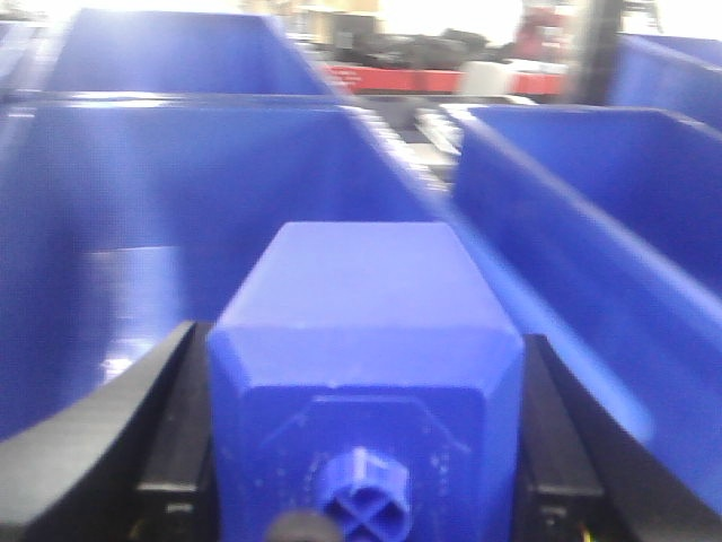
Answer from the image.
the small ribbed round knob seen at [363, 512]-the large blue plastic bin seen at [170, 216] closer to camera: The small ribbed round knob.
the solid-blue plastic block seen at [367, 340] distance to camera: 78 millimeters.
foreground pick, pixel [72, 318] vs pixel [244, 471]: Pixel [244, 471].
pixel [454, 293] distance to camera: 91 millimeters.
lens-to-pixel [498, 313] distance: 84 millimeters.
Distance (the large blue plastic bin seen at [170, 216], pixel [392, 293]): 568 millimeters.
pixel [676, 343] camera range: 372 millimeters.
